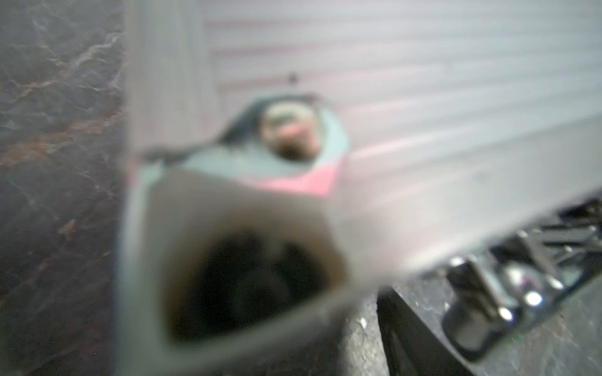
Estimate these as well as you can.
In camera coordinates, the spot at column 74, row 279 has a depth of 8.8 cm.
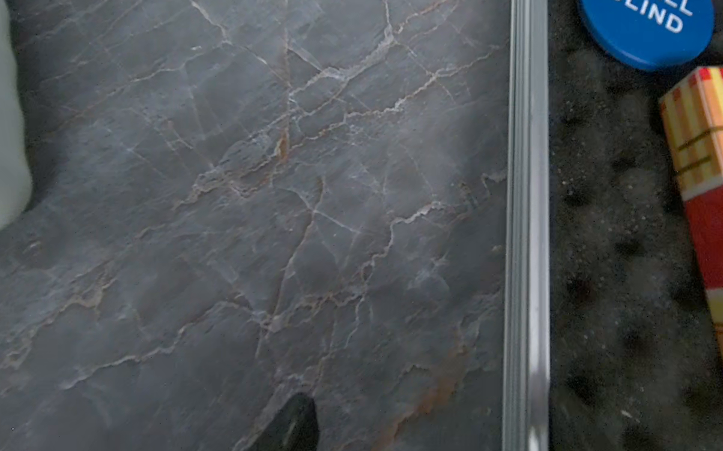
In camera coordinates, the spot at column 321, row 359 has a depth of 12.5 cm.
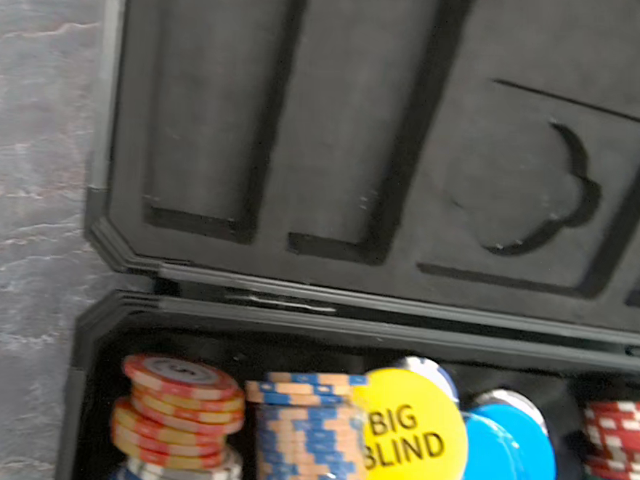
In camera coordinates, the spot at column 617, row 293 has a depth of 22.6 cm.
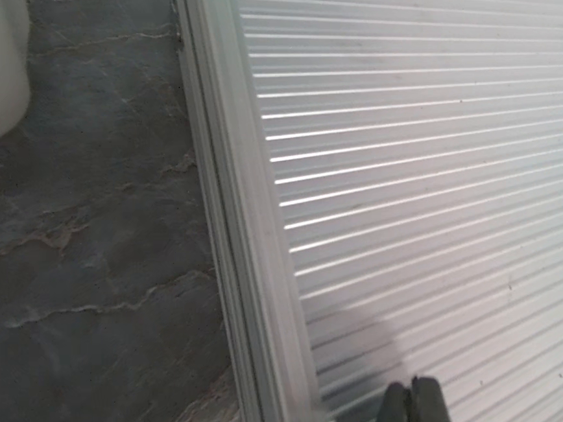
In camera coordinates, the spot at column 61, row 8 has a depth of 16.5 cm.
